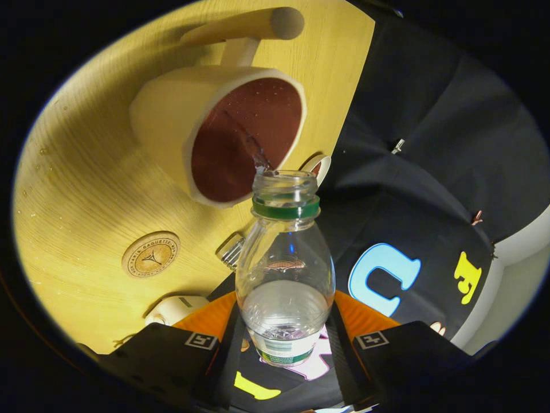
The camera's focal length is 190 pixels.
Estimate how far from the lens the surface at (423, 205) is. 0.709 meters.
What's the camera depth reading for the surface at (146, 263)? 0.200 meters.
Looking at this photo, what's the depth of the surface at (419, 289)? 0.521 meters.
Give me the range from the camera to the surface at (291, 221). 0.086 meters.
